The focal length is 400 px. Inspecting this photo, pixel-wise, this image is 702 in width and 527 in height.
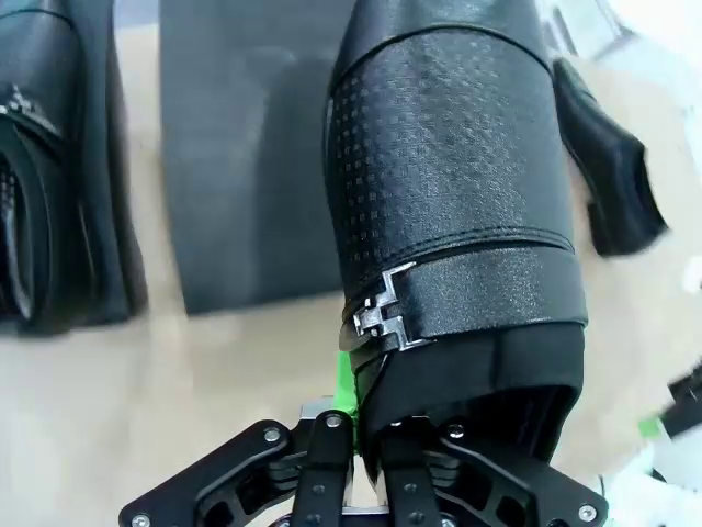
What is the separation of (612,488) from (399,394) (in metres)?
0.79

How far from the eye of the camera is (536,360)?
8.9 centimetres

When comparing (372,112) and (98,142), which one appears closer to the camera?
(372,112)

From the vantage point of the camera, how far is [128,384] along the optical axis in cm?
28.4

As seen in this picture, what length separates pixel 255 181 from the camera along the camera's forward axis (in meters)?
0.26

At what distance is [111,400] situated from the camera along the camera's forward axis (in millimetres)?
277

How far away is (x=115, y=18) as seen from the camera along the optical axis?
12.10 inches

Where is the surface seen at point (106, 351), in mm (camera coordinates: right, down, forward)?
(-204, 70, 282)

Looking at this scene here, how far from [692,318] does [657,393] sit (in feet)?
0.57

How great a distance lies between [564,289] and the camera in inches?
3.71

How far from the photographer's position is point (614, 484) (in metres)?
0.57

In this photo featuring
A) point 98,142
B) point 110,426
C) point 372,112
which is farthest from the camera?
point 110,426

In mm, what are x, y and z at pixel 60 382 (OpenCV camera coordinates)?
(-249, 99, 265)

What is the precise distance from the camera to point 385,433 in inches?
4.01

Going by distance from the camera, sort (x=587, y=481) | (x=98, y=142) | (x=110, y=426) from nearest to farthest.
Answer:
(x=98, y=142)
(x=110, y=426)
(x=587, y=481)

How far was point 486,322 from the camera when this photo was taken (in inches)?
3.57

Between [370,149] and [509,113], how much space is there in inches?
1.65

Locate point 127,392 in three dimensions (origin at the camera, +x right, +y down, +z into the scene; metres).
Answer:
(-0.186, 0.104, 0.282)

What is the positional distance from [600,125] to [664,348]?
1.181 feet

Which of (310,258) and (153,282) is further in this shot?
(153,282)

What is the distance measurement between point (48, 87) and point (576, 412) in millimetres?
579

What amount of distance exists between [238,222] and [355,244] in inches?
6.45

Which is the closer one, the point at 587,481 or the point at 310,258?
the point at 310,258
